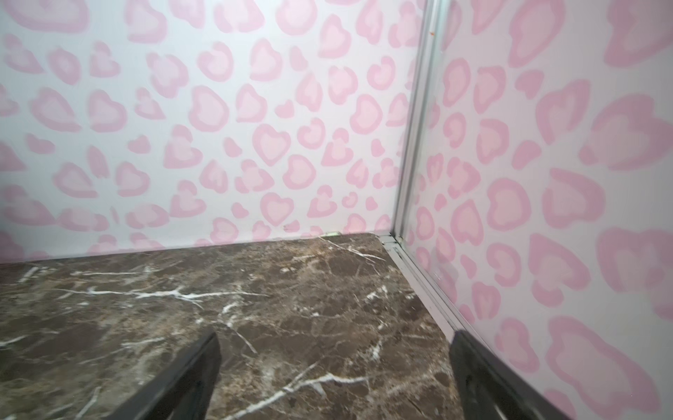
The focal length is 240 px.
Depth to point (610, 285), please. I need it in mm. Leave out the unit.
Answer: 231
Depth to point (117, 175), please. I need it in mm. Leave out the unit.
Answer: 435
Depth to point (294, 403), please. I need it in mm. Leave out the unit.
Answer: 247
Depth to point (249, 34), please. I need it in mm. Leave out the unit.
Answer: 401
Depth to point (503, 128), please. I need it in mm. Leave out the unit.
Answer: 338
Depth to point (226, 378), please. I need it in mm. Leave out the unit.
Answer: 264
